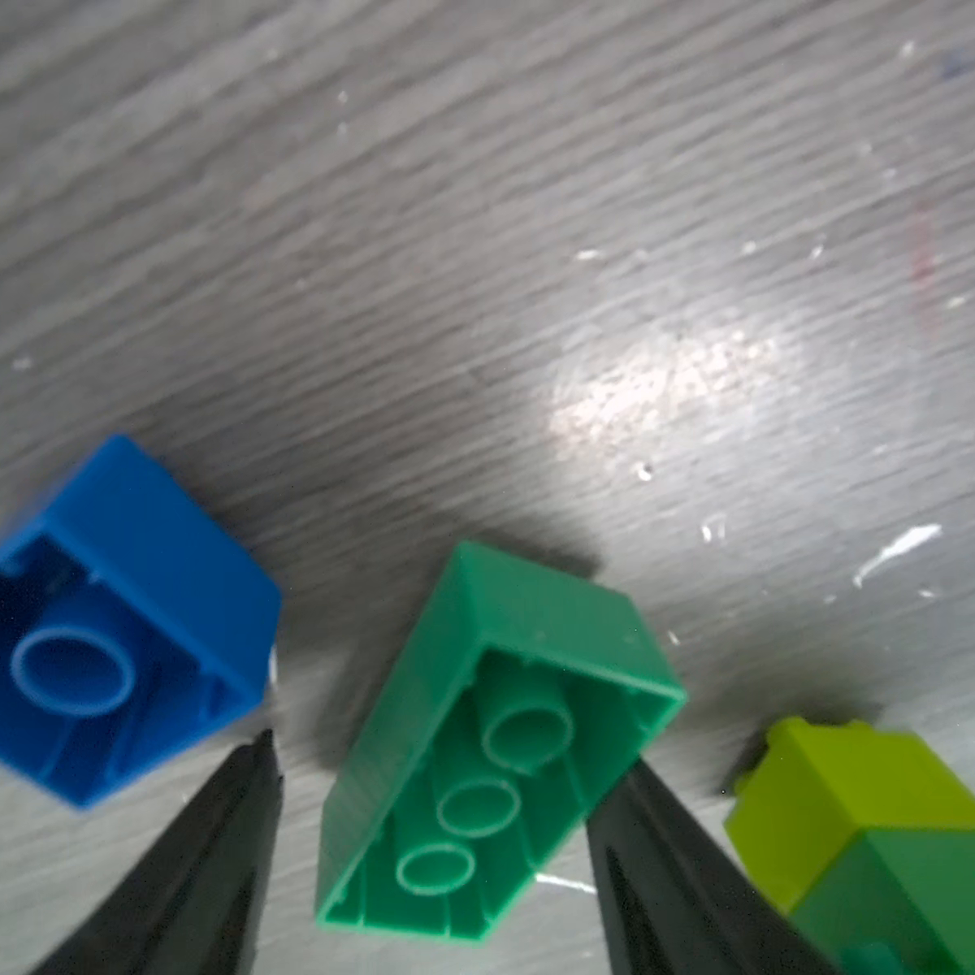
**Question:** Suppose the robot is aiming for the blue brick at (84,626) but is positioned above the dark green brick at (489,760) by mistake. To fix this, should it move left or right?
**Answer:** left

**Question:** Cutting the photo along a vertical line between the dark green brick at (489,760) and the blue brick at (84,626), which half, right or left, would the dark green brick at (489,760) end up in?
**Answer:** right

